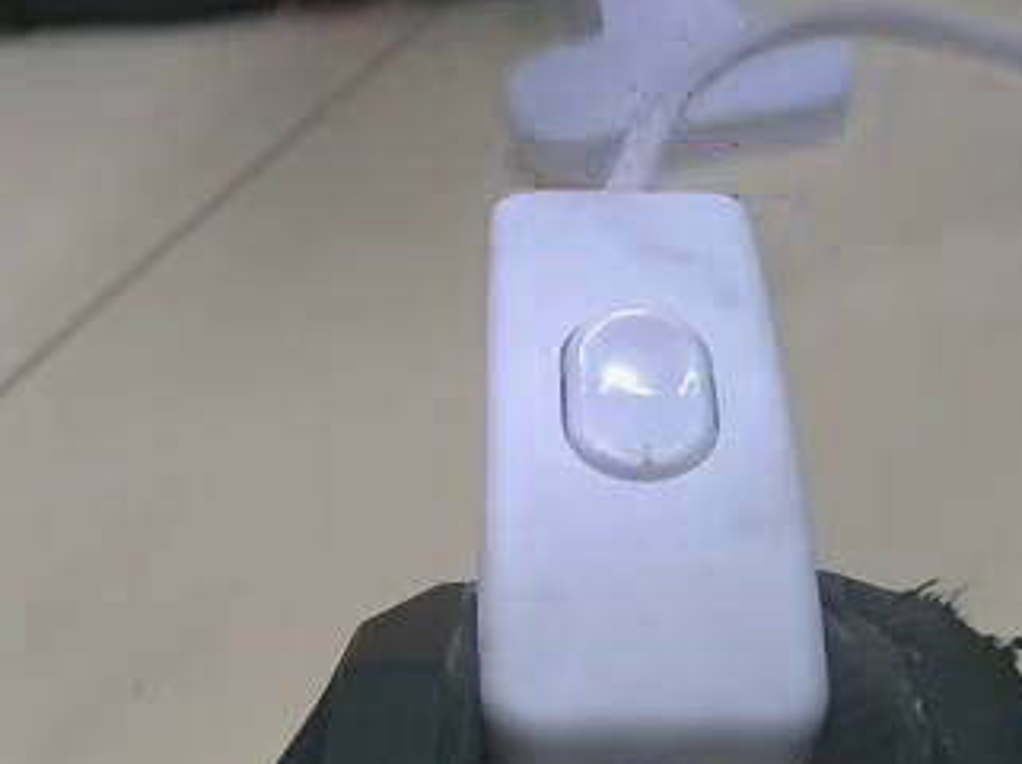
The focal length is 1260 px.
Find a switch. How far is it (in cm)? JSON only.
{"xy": [641, 475], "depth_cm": 9.0}
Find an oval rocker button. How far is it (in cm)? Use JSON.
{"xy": [641, 389], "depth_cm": 9.4}
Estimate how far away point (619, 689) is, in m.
0.083
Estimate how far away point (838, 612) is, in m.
0.085
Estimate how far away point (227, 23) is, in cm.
33.1
